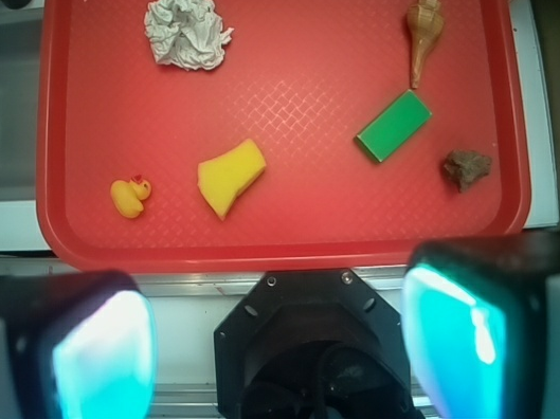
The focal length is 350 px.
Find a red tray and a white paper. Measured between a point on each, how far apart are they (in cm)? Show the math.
Red tray: at (309, 228), depth ≈ 28.8 cm
White paper: at (184, 26), depth ≈ 28.6 cm
Difference in the image plane ≈ 19.6 cm
Depth difference = 28.8 - 28.6 = 0.2 cm
Total distance = √(difference in the image plane² + depth difference²) = √(19.6² + 0.2²) = 19.6 cm
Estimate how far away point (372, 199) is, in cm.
29.1
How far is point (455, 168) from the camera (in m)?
0.284
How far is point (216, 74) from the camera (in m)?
0.299
